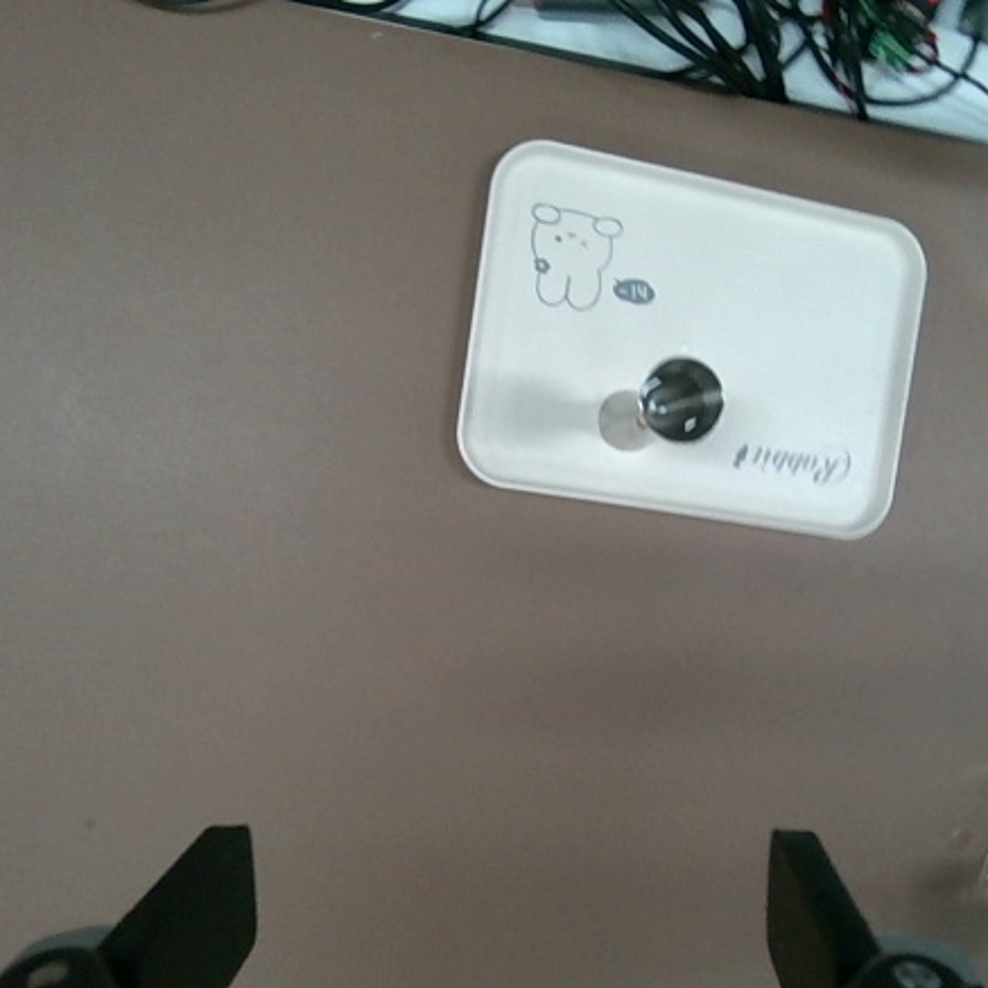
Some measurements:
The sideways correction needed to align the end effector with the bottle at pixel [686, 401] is 7.4 cm to the right.
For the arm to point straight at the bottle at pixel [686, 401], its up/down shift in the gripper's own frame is 11.5 cm up.
